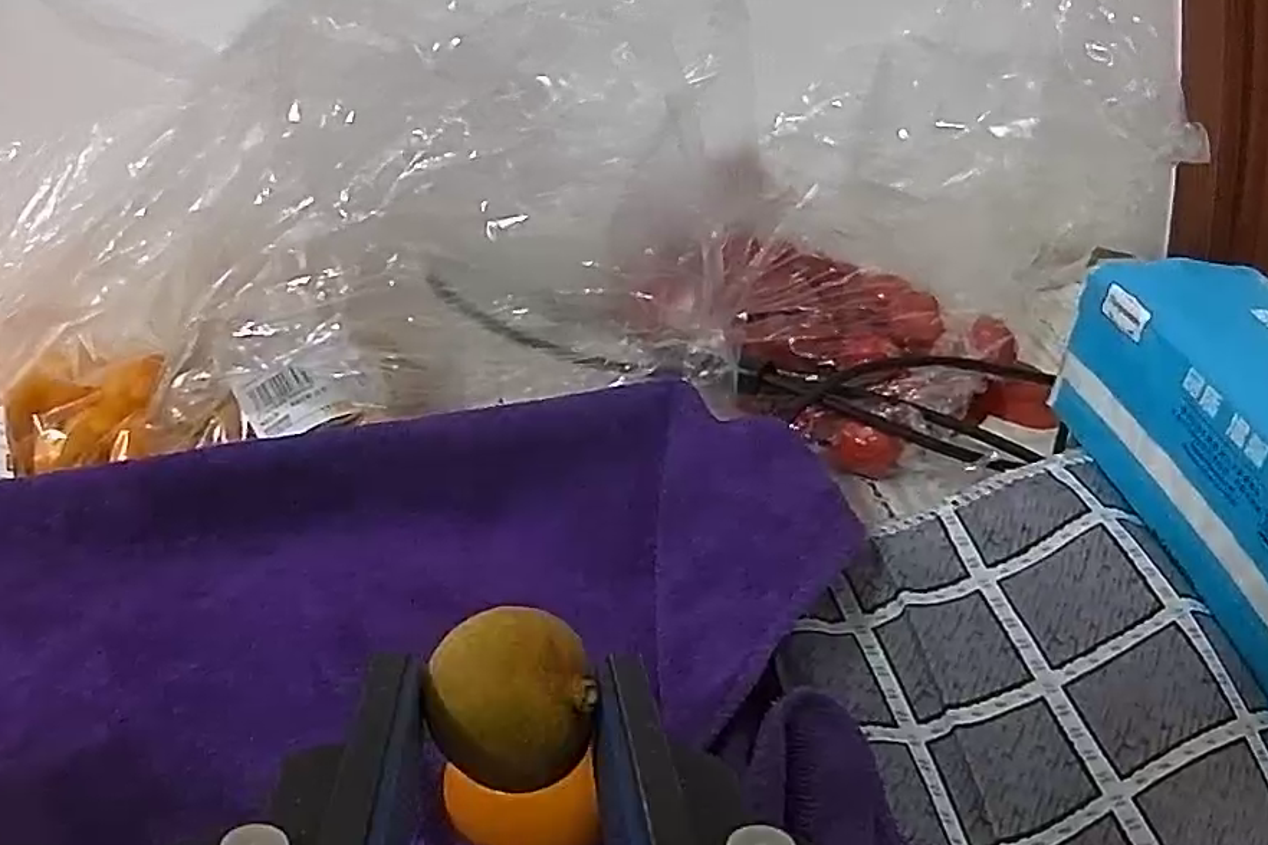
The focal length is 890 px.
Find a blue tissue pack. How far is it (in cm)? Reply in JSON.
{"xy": [1228, 408], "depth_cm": 17.0}
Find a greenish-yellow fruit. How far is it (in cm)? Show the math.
Location: (509, 681)
Edges: (510, 607), (510, 792)
Apparent span = 792 − 607 = 185 px
True span ≈ 2.5 cm
Distance from the camera = focal length × true span / apparent span = 890 × 2.5 / 185 = 12.0 cm
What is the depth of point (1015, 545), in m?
0.222
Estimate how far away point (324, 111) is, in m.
0.273
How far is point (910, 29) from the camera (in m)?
0.349
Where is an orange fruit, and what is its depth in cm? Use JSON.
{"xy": [549, 824], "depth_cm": 17.1}
